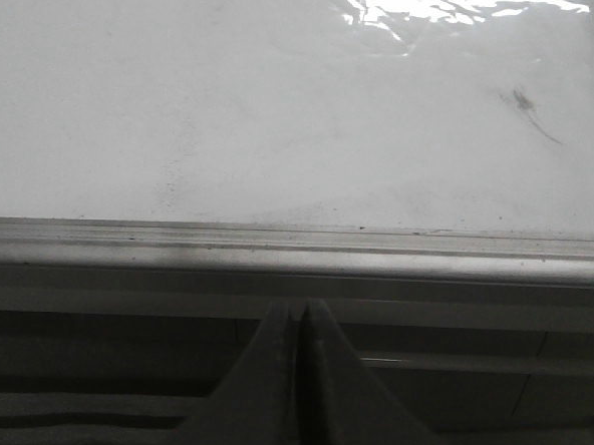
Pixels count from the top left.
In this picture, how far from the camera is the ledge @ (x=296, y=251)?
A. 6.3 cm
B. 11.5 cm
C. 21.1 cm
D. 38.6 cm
C. 21.1 cm
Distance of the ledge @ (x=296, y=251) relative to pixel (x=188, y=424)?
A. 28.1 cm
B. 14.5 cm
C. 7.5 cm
B. 14.5 cm
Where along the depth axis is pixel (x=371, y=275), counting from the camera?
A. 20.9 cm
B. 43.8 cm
A. 20.9 cm
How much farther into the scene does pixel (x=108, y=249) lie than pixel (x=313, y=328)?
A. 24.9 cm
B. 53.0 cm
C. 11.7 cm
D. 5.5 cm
C. 11.7 cm
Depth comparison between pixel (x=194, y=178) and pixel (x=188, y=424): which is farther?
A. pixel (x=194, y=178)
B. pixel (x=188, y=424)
A. pixel (x=194, y=178)
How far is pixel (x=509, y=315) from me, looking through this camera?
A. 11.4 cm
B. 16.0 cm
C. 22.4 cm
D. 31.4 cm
C. 22.4 cm
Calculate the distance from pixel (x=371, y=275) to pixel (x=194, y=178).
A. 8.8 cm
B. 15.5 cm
A. 8.8 cm
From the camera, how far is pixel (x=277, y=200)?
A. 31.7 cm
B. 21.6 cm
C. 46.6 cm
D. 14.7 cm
B. 21.6 cm
